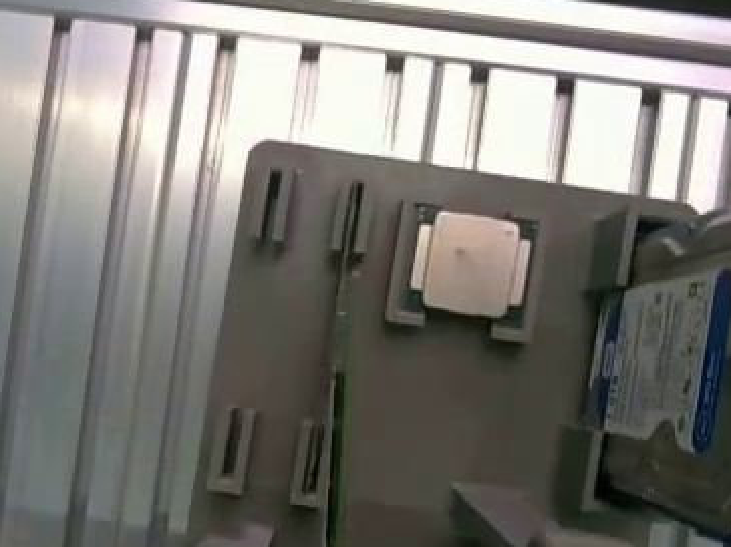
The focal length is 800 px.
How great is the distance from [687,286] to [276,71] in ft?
0.678

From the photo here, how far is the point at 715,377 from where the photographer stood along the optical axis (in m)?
0.251

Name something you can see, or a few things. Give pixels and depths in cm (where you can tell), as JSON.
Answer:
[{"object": "hard drive", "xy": [691, 377], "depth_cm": 26.6}, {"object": "processor chip", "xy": [474, 260], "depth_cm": 35.3}, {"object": "grey tray", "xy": [450, 425], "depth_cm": 35.8}, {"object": "ram", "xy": [333, 445]}]

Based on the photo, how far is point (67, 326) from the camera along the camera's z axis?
14.16 inches

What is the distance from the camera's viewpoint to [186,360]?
1.187 feet

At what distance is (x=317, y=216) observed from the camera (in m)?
0.365

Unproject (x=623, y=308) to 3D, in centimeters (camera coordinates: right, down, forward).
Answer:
(10.5, 1.5, 33.6)

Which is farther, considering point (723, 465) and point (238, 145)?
point (238, 145)

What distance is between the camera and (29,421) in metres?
0.353

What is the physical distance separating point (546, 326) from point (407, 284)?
6.7cm

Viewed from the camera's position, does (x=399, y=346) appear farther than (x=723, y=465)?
Yes

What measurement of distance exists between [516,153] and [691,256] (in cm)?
11.7

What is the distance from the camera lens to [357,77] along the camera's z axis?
0.383 meters

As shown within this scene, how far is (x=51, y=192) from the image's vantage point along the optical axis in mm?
367

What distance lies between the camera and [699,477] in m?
0.249

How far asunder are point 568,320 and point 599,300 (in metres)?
0.016

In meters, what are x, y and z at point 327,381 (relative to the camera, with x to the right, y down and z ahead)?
(-0.017, 0.049, 0.355)

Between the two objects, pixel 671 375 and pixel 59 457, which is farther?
pixel 59 457
